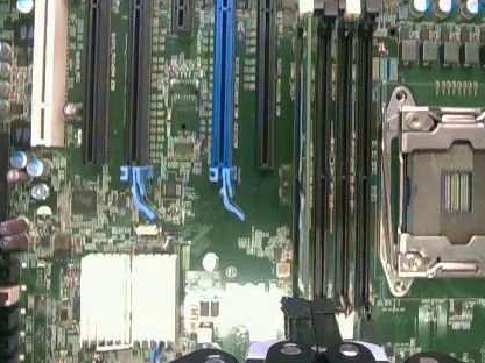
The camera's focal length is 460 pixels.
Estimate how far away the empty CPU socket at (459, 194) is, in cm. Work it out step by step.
Physical size ≈ 8.4 cm
Endpoints: (459, 107), (459, 277)
Size in pixels = 277 - 107 = 170 px
Depth = focal length · physical size / size in pixels = 460 · 8.4 / 170 = 22.7 cm
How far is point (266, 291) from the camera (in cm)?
22.4
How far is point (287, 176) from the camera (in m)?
0.23
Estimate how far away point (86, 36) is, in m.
0.22
